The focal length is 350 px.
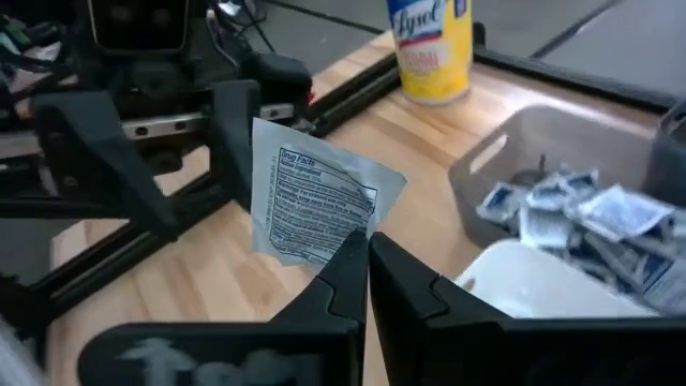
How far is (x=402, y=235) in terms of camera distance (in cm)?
38.8

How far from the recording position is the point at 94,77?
0.170 meters

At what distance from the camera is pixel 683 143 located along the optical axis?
284mm

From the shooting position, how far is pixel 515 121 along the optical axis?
13.92 inches

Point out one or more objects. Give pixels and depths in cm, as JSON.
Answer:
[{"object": "tabletop", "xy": [193, 269], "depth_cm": 44.0}, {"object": "grey bin", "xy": [557, 161], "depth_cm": 36.8}]

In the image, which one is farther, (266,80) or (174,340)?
(266,80)

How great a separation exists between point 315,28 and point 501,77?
2767 mm

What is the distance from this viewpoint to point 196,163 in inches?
22.58

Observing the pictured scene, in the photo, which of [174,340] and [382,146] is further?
[382,146]

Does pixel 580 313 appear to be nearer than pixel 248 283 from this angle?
Yes

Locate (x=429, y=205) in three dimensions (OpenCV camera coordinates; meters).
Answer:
(0.102, 0.016, 0.405)

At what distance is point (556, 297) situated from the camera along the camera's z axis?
0.859 feet

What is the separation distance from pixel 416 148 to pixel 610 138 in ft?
0.708

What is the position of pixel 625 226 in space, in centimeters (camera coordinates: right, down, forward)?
(22.2, 2.8, 26.9)

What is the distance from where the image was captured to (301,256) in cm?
11.2

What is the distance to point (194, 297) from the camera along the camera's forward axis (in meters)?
0.410

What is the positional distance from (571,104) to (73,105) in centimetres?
51.8

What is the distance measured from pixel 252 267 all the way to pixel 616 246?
359mm
